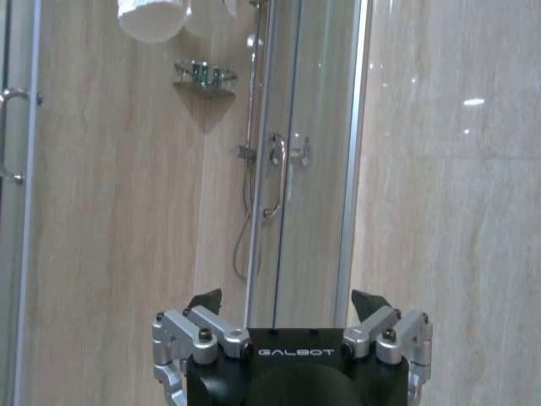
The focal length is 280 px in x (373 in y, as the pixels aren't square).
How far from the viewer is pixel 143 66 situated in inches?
44.93

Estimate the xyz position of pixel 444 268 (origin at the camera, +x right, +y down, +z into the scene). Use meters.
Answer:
(0.473, 0.122, 0.748)

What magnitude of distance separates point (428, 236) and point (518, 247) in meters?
0.191

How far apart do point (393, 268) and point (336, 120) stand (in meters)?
0.409

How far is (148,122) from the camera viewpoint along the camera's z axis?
1.179 meters

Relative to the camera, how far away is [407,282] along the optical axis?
806mm

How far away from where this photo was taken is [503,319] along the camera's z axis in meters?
0.669

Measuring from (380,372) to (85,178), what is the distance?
3.878 ft

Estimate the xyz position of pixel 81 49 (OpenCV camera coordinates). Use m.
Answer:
(-0.688, -0.433, 0.979)

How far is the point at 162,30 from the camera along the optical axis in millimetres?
449

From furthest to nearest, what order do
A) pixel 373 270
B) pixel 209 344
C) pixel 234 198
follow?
1. pixel 234 198
2. pixel 373 270
3. pixel 209 344

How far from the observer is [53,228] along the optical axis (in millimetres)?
959

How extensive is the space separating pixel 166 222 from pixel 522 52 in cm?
131.2

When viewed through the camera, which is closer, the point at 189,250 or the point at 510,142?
the point at 510,142

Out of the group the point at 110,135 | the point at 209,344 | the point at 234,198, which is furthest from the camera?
the point at 234,198

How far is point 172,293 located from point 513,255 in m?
1.287

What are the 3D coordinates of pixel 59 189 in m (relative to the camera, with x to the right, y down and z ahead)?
(-0.755, -0.053, 0.964)

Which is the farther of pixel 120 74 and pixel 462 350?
pixel 120 74

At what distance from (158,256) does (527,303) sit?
1.290 metres

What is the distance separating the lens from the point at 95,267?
1067mm

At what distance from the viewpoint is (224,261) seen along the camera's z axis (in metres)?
1.280

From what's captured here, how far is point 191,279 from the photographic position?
140.5cm
